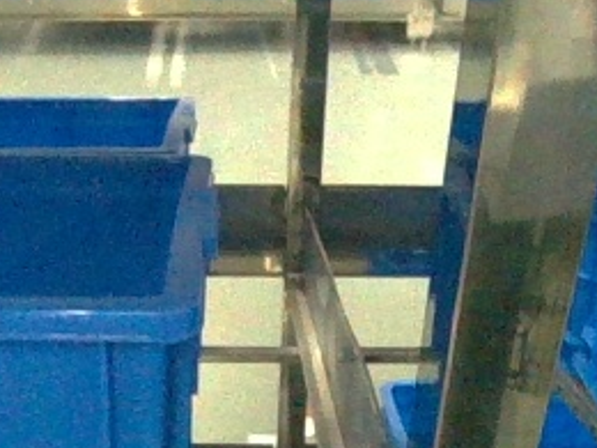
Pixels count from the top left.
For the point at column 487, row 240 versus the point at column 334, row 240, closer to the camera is the point at column 487, row 240.
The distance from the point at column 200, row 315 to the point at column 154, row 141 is 620 mm.
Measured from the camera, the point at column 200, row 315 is 401 mm away.
